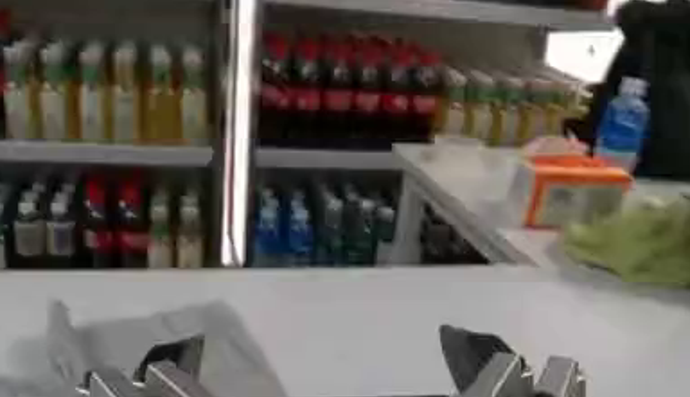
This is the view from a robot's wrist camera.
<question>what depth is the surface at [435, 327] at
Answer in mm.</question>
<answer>572</answer>
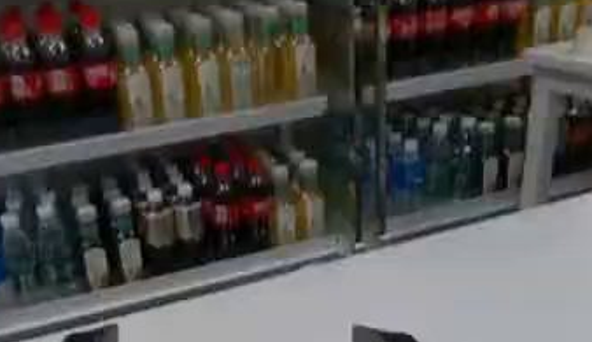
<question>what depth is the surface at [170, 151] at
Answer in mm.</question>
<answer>1381</answer>
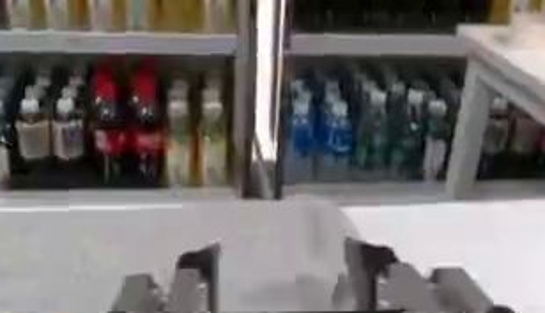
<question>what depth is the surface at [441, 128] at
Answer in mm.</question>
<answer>1262</answer>
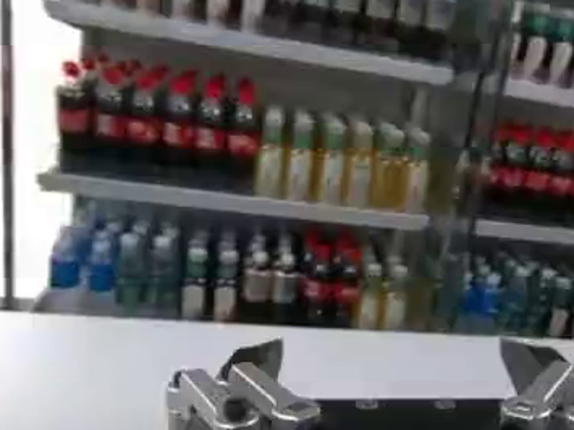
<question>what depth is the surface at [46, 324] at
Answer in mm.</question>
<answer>498</answer>
